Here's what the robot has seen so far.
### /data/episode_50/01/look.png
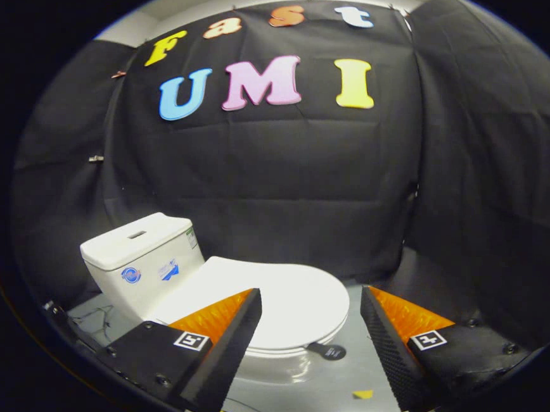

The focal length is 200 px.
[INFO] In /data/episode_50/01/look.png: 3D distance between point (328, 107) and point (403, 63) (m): 0.50
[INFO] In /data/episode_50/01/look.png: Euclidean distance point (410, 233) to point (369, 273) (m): 0.36
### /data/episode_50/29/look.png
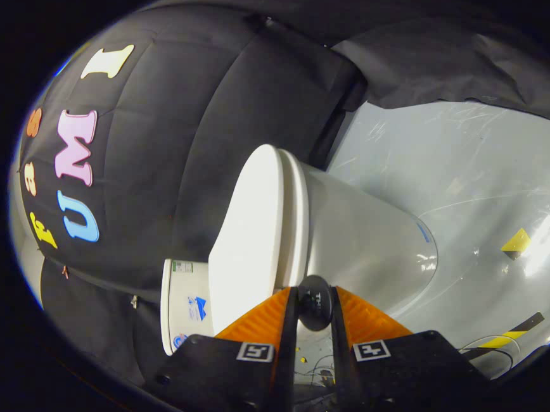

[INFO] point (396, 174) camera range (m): 0.55
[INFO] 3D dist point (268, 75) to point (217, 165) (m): 0.47
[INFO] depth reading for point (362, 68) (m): 0.58
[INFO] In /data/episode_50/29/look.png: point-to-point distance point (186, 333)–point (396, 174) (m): 0.82
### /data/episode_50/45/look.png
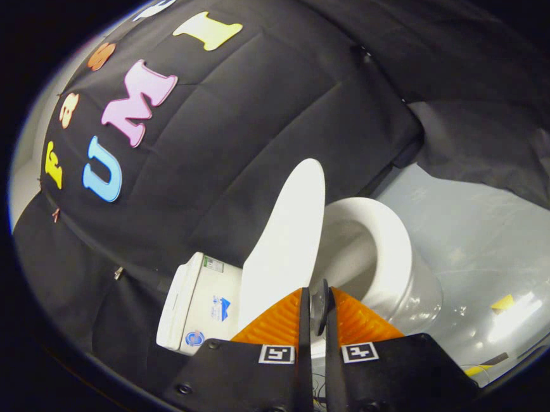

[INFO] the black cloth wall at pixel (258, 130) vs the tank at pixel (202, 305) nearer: tank
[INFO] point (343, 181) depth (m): 0.91
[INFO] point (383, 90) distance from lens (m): 0.63
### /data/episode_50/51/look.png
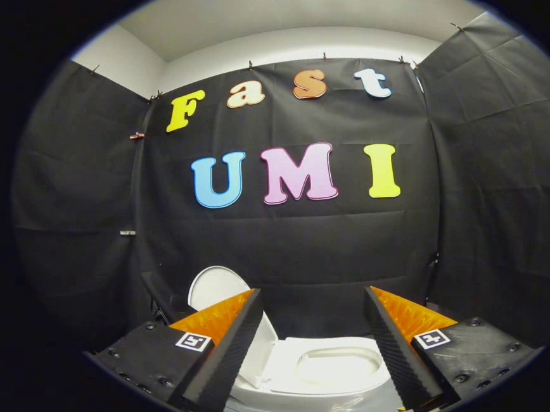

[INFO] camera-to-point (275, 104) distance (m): 1.03
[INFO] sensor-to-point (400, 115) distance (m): 0.84
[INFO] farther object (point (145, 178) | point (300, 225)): point (145, 178)
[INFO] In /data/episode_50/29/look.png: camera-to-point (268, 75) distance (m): 0.64
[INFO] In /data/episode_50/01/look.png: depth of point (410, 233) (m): 0.83
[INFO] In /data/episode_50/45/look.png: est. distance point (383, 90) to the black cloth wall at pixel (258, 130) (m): 0.56
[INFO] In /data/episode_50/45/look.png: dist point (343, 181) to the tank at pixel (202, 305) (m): 0.82
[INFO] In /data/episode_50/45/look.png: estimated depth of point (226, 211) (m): 0.97
